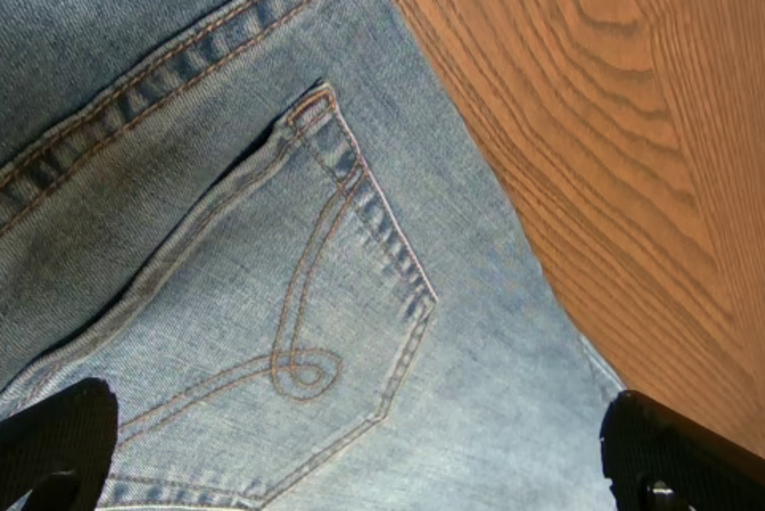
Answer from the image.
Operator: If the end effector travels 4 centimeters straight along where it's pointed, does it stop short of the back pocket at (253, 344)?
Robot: yes
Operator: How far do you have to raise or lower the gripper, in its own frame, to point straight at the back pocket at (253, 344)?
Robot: down by 5.1 centimeters
